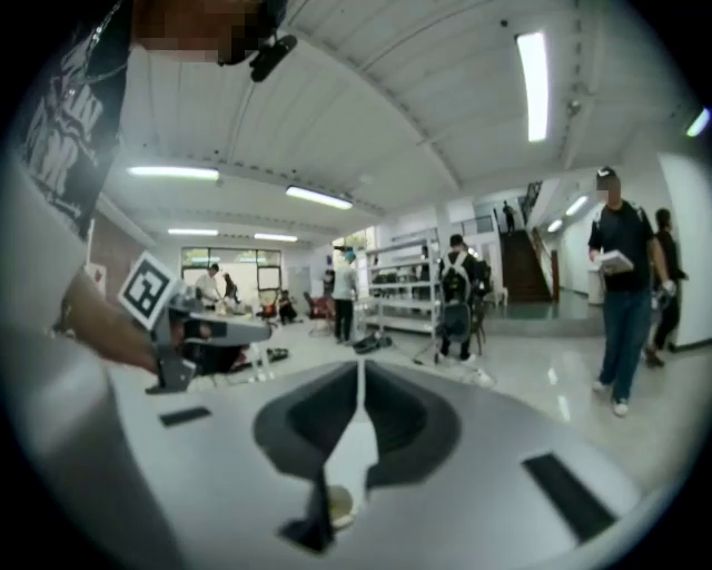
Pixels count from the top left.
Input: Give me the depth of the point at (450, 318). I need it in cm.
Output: 182.8 cm or so.
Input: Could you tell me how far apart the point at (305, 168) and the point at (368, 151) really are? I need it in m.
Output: roughly 1.022 m
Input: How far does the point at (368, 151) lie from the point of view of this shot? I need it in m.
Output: Roughly 2.034 m from the viewpoint.
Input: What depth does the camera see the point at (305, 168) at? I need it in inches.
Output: Its depth is about 89.6 in.
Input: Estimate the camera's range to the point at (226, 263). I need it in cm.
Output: I'd estimate 476.7 cm.
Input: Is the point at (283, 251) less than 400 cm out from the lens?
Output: No
